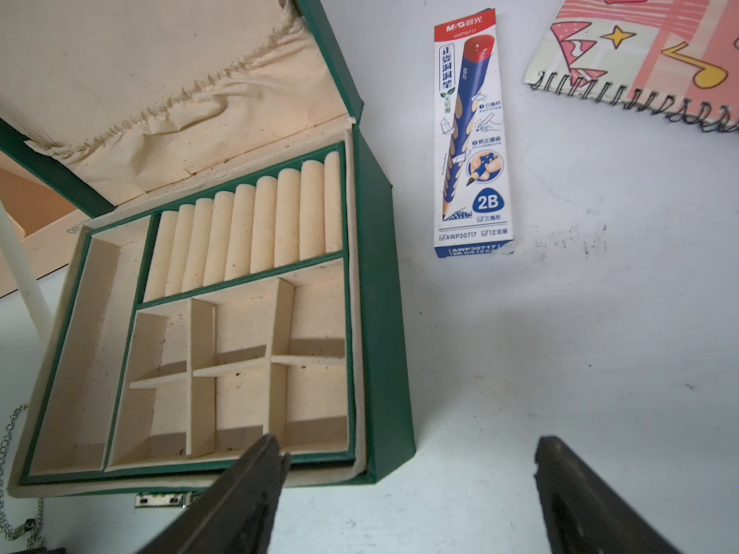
How much lateral travel brings the tool tip in line with the lid at [142, 91]? Use a full sentence. Answer: Lining my fingers up with the lid at [142, 91] takes a sideways move of 16 centimetres left.
Checking: how far is the notebook at [730, 66] from my camera right now? Use a full sentence. Answer: The notebook at [730, 66] is at a depth of 18 centimetres.
For alignment with the notebook at [730, 66], what lateral step should the arm take? Use a full sentence. Answer: Taken left-right from the claw, the notebook at [730, 66] is located 19 centimetres right.
